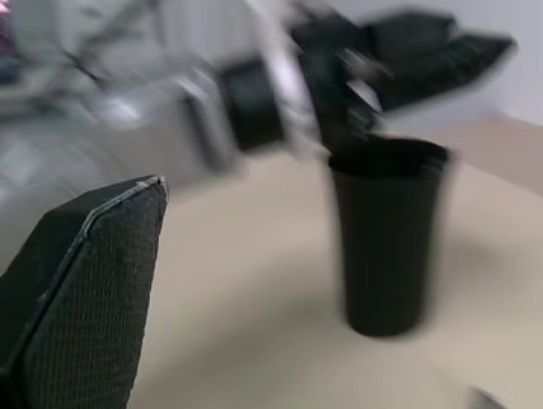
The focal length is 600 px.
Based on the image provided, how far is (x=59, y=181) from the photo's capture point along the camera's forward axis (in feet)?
0.807

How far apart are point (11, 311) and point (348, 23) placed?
0.247m

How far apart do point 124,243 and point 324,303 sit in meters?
0.349

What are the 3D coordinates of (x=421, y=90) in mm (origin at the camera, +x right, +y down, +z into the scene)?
(74, -56, 287)

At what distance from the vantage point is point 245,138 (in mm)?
283

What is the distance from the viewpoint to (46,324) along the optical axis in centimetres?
6.4

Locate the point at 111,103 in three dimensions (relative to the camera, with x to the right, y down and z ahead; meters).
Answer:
(-0.069, -0.044, 0.261)

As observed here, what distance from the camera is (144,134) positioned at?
259 millimetres

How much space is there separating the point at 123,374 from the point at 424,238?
30.1cm

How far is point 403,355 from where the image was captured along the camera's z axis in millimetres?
369

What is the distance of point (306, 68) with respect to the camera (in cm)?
27.1

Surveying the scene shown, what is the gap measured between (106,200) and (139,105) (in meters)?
0.185

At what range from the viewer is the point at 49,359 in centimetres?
6.4

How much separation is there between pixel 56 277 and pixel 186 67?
224 millimetres

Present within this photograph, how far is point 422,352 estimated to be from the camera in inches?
14.58

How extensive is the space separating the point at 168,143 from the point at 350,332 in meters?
0.195

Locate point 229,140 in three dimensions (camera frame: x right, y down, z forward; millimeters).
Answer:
(-19, -30, 279)

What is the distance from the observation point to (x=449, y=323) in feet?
1.289
